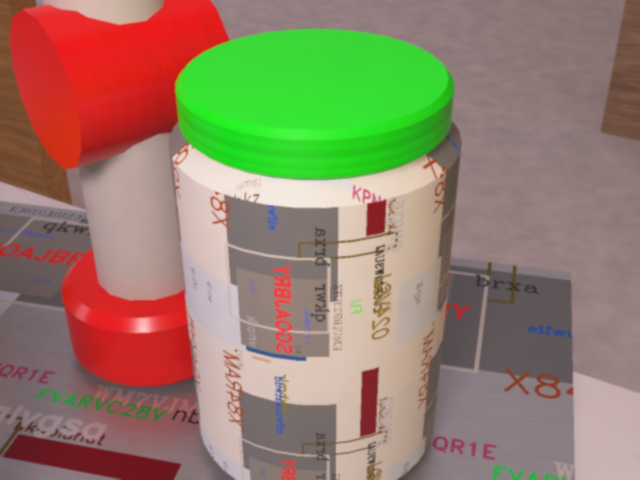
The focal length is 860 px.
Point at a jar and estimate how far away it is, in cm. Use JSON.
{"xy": [315, 249], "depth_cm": 23.4}
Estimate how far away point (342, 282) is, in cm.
24.1
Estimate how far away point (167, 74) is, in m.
0.289
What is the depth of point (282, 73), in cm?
25.3
